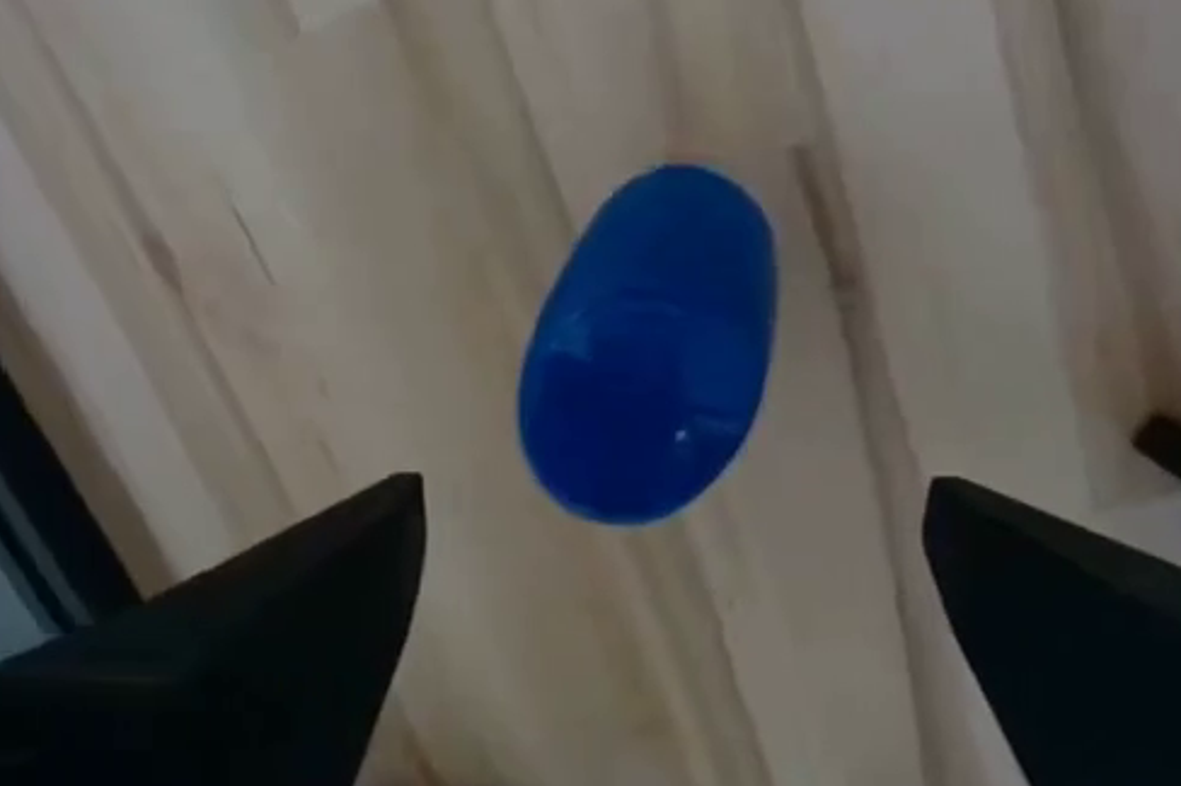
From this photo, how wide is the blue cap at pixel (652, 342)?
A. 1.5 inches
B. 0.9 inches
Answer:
A
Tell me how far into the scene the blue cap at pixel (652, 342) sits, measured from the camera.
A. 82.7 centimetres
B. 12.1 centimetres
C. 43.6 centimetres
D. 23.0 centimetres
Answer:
B
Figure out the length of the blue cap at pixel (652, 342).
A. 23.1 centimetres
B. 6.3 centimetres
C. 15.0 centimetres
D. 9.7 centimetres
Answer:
B
